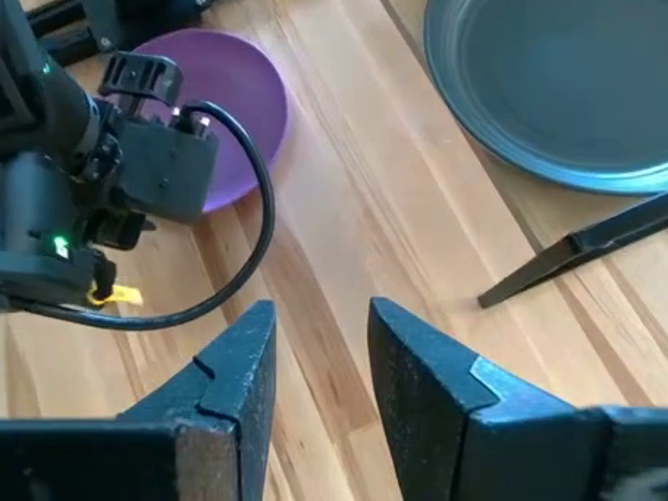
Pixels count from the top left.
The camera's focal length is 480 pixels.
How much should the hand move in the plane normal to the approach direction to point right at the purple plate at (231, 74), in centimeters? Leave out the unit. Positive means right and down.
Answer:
-5.8, -4.1
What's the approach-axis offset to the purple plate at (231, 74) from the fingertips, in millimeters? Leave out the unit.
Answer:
410
